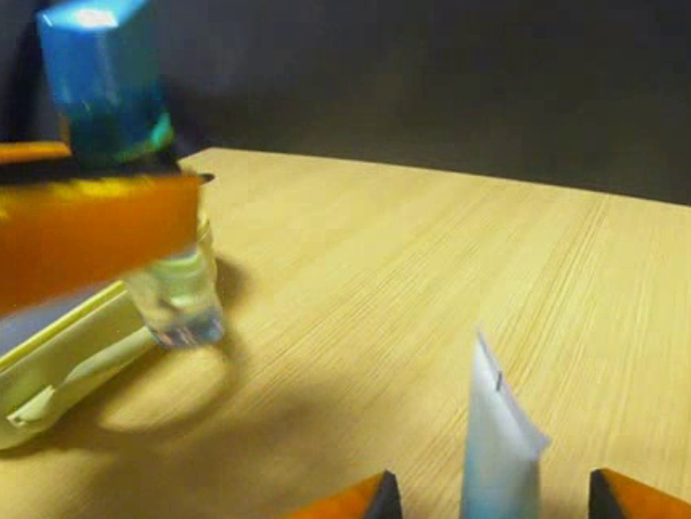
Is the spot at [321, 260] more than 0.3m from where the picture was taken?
Yes
